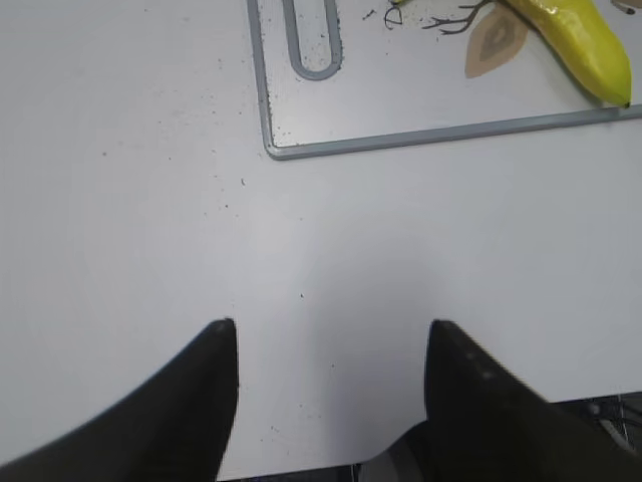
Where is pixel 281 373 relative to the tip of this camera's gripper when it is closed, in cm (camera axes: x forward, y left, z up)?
(23.8, 3.3, -7.3)

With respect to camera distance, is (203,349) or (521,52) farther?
(521,52)

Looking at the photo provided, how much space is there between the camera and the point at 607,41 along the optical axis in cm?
34.3

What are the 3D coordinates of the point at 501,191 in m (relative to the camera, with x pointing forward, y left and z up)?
(0.368, -0.132, 0.027)

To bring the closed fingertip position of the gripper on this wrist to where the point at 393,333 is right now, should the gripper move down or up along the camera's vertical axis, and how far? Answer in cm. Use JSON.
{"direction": "down", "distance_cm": 4.5}

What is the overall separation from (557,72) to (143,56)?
0.32 meters

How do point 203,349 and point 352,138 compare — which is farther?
point 352,138

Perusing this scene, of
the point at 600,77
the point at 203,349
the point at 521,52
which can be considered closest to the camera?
the point at 203,349

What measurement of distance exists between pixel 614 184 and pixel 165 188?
0.34m

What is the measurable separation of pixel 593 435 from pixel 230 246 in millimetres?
318

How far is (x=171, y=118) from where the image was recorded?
0.38m

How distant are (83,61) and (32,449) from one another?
0.29 metres

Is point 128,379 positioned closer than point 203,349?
No

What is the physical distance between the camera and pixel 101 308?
36.8 centimetres

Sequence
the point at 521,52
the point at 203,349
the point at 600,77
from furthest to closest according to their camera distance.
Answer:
the point at 521,52
the point at 600,77
the point at 203,349

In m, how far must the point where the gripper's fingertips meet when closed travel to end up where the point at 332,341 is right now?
0.24

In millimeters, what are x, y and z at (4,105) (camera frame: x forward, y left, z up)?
(390, 250, 95)

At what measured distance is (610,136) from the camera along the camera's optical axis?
1.213 feet

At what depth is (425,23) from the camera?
38.2 centimetres

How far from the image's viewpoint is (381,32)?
38.2 centimetres

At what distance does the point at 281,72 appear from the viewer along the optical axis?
15.04 inches

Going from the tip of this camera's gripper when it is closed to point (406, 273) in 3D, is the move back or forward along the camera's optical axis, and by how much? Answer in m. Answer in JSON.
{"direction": "forward", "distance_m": 0.243}

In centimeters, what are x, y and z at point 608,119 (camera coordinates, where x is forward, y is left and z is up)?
(37.0, -21.2, 8.0)

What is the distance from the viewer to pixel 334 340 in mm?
359

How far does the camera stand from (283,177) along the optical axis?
0.38 m

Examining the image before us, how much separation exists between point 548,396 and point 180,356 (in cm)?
32.6

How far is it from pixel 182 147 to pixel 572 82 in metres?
0.30
